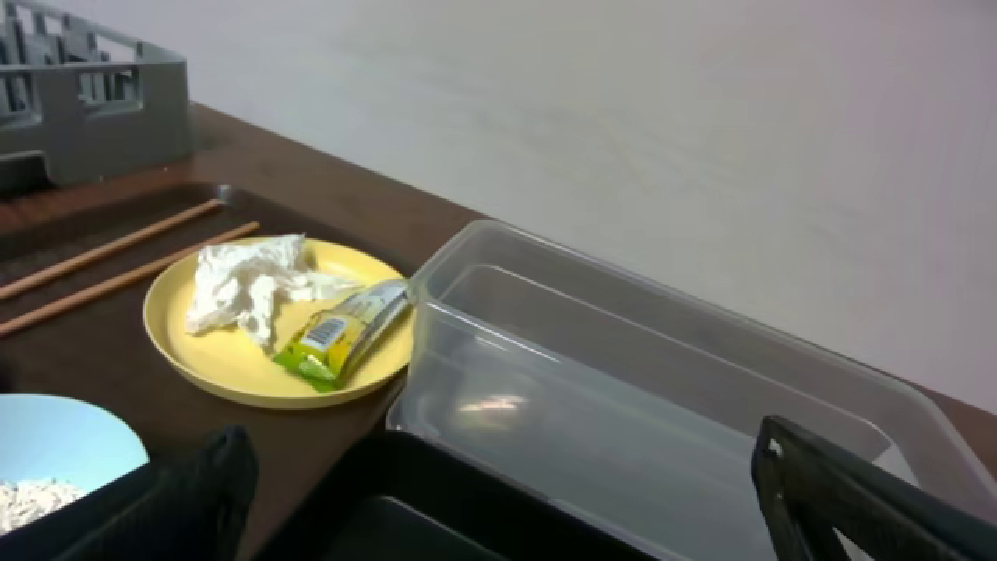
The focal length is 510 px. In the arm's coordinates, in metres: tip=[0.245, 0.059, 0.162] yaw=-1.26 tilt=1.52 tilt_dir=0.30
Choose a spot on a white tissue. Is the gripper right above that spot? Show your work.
White tissue: pixel (254, 273)
Going straight down, the gripper lands: below the picture
Offset right in the picture ≈ -0.147 m
Offset up in the picture ≈ 0.253 m
Picture right, in the arm's axes = (cos(yaw), sin(yaw)) = (cos(-1.26), sin(-1.26)) = (0.306, -0.952)
Picture up, in the arm's axes = (-sin(yaw), cos(yaw)) = (0.952, 0.306)
Move = offset right · picture right + offset up · picture up = -0.147 · (0.306, -0.952) + 0.253 · (0.952, 0.306) = (0.196, 0.217) m
New position = tip + move = (0.245, 0.059) + (0.196, 0.217) = (0.441, 0.276) m
Length of the move = √(0.196² + 0.217²) = 0.292 m
Lined up (within 0.02 m)? 0.292 ≥ 0.02, so no
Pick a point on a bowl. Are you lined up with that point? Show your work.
Bowl: pixel (67, 443)
Going straight down, the gripper lands: below the picture
Offset right in the picture ≈ -0.160 m
Offset up in the picture ≈ 0.091 m
Picture right, in the arm's axes = (cos(yaw), sin(yaw)) = (cos(-1.26), sin(-1.26)) = (0.306, -0.952)
Picture up, in the arm's axes = (-sin(yaw), cos(yaw)) = (0.952, 0.306)
Move = offset right · picture right + offset up · picture up = -0.160 · (0.306, -0.952) + 0.091 · (0.952, 0.306) = (0.038, 0.180) m
New position = tip + move = (0.245, 0.059) + (0.038, 0.180) = (0.283, 0.239) m
Length of the move = √(0.038² + 0.180²) = 0.184 m
Lined up (within 0.02 m)? 0.184 ≥ 0.02, so no
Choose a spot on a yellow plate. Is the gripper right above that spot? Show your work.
Yellow plate: pixel (220, 359)
Going straight down, the gripper lands: below the picture
Offset right in the picture ≈ -0.140 m
Offset up in the picture ≈ 0.187 m
Picture right, in the arm's axes = (cos(yaw), sin(yaw)) = (cos(-1.26), sin(-1.26)) = (0.306, -0.952)
Picture up, in the arm's axes = (-sin(yaw), cos(yaw)) = (0.952, 0.306)
Move = offset right · picture right + offset up · picture up = -0.140 · (0.306, -0.952) + 0.187 · (0.952, 0.306) = (0.135, 0.191) m
New position = tip + move = (0.245, 0.059) + (0.135, 0.191) = (0.380, 0.250) m
Length of the move = √(0.135² + 0.191²) = 0.234 m
Lined up (within 0.02 m)? 0.234 ≥ 0.02, so no
